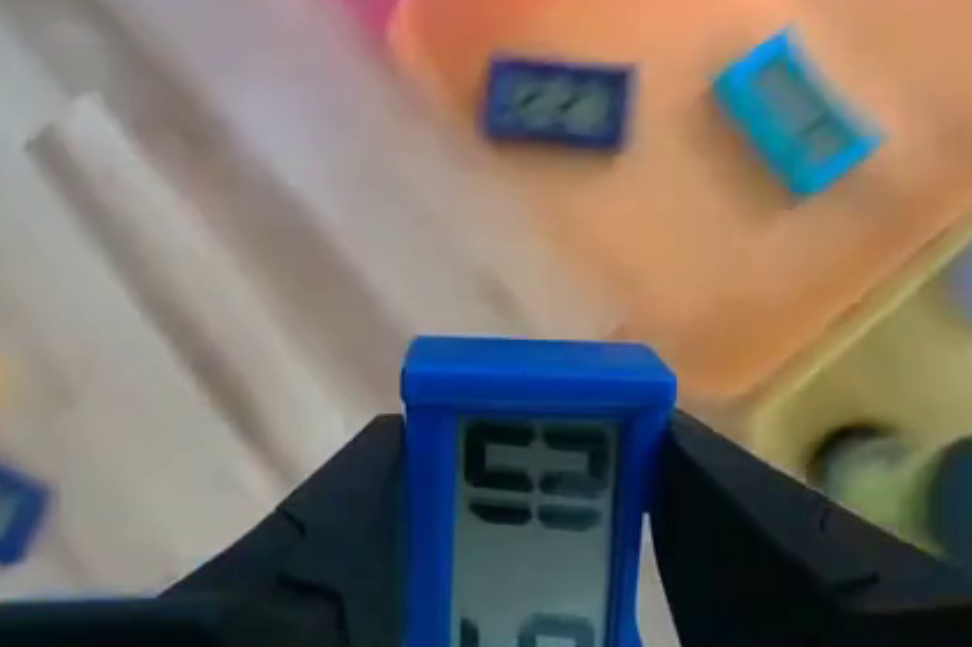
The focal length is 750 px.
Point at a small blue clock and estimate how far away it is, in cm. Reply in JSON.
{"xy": [555, 102], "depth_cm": 31.7}
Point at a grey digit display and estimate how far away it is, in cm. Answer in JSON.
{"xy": [534, 493], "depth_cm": 9.4}
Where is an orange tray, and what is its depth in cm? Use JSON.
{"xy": [970, 45], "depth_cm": 31.3}
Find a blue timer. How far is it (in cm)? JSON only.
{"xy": [534, 414], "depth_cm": 9.2}
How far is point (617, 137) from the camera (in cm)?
31.3
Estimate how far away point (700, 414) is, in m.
0.31
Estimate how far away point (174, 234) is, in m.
0.34
